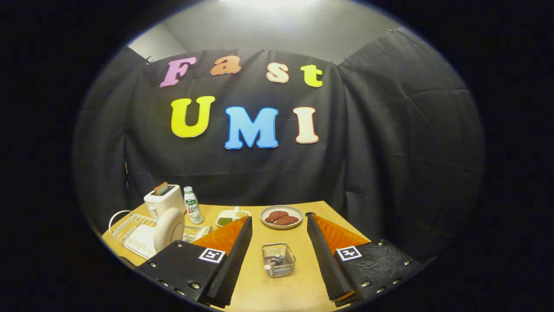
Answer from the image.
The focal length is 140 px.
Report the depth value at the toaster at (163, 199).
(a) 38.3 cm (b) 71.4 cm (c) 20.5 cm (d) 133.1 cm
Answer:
(a) 38.3 cm
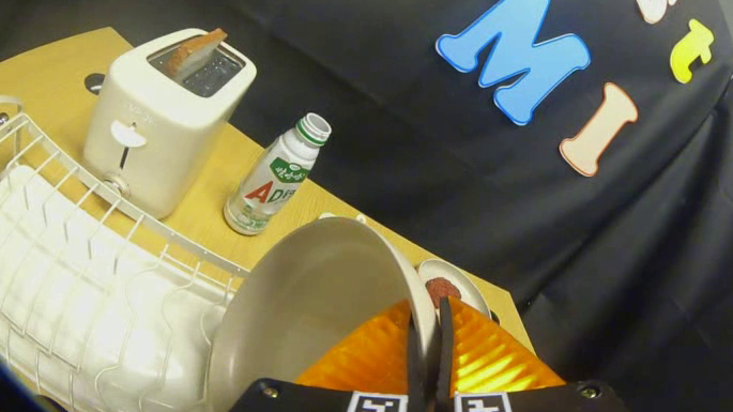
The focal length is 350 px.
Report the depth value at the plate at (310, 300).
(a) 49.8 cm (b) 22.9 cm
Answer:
(b) 22.9 cm
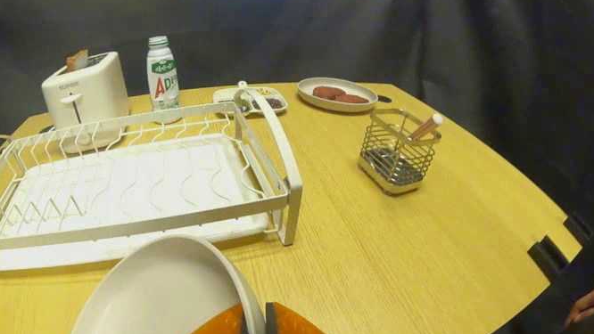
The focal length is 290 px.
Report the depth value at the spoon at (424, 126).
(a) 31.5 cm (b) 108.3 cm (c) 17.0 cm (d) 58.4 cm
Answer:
(a) 31.5 cm
